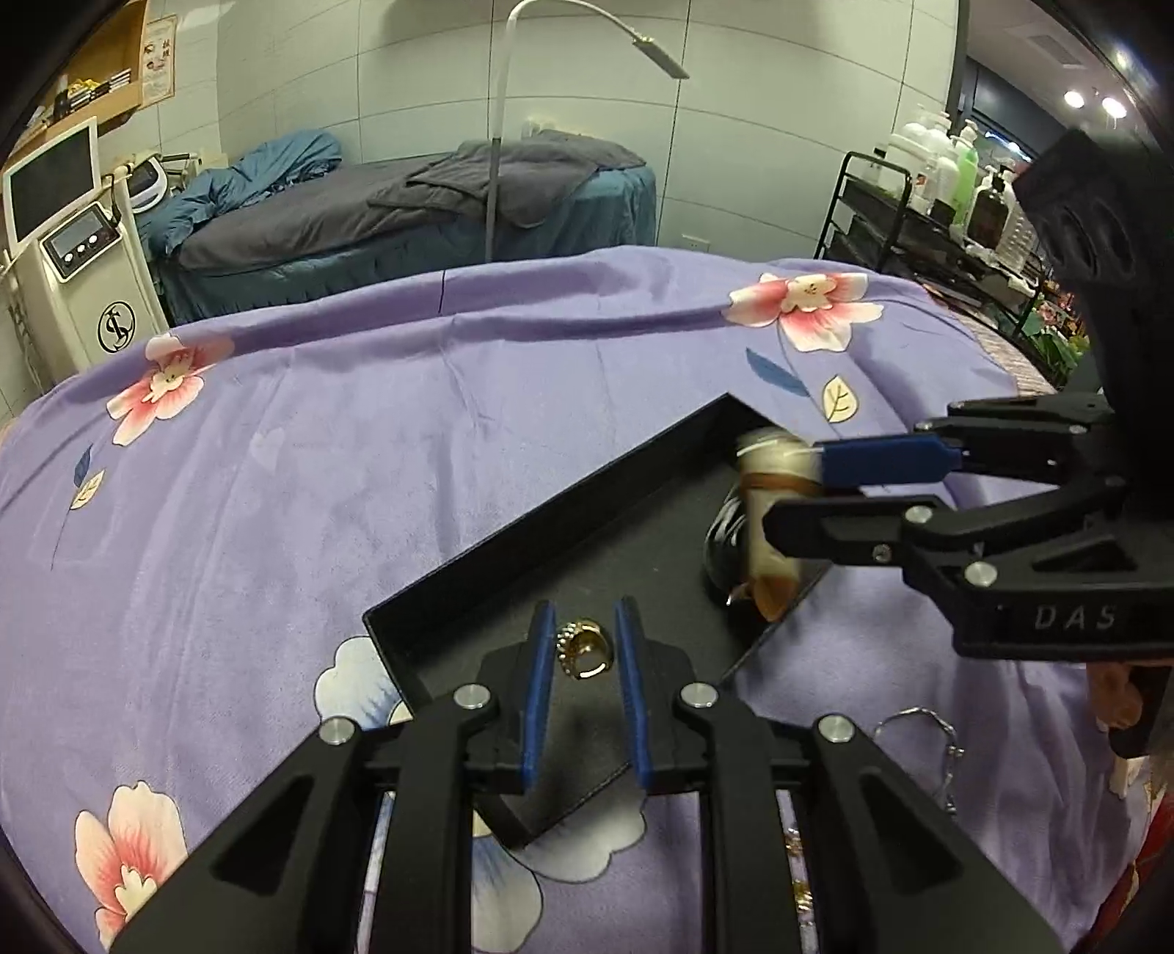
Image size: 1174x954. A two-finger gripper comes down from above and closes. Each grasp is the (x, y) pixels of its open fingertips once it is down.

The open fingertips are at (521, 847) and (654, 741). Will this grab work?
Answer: No

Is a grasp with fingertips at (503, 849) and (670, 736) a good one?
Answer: No

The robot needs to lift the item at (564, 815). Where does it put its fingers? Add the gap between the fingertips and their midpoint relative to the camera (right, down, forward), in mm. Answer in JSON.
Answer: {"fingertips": [[566, 771], [612, 820]], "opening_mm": 25, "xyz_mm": [0, 108, 136]}

